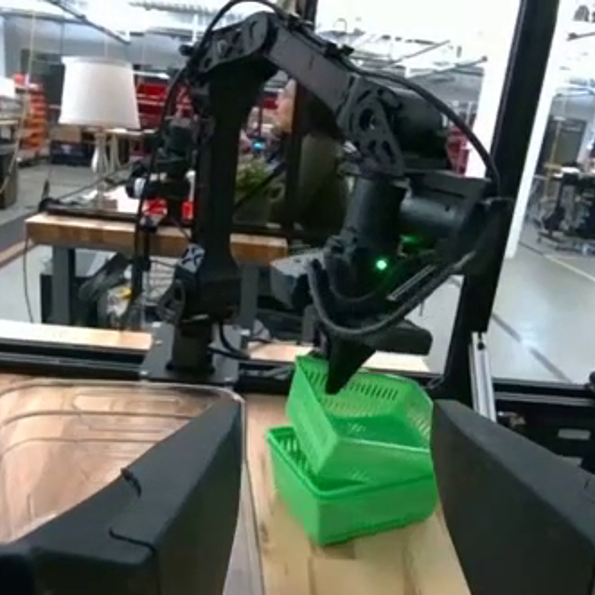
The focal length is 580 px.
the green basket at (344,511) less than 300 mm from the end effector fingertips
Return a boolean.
False
